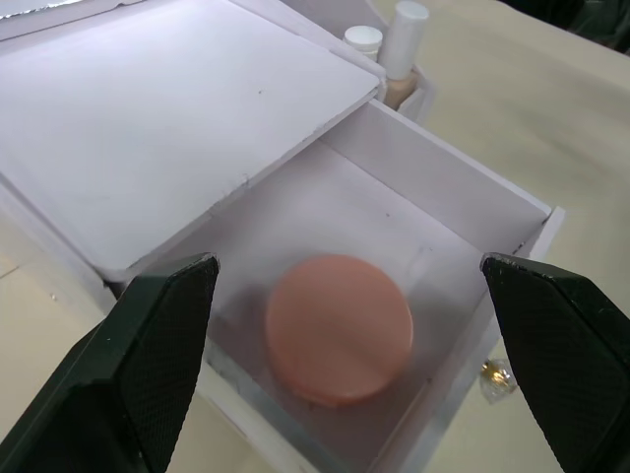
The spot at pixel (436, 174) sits 7.4in from the camera.
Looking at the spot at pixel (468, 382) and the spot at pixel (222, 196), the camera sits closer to the spot at pixel (468, 382).
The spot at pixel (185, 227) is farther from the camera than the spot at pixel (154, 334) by 2.4in.
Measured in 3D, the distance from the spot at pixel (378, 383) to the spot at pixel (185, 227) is 3.2in.
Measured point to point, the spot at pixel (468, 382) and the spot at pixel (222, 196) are 3.9in apart.
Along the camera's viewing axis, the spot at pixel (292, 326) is 5.3in out.
